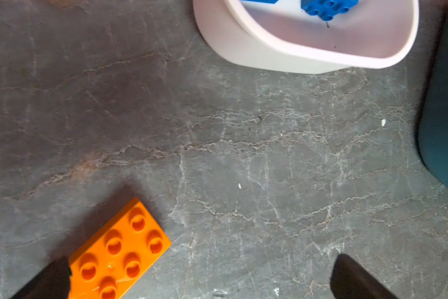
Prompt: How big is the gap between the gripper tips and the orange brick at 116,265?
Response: 0.073 m.

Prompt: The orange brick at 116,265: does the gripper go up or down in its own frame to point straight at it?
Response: Down.

